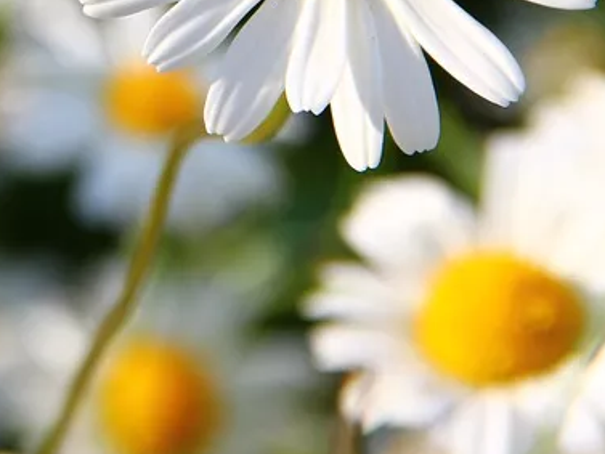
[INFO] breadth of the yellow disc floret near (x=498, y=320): 1.5 cm.
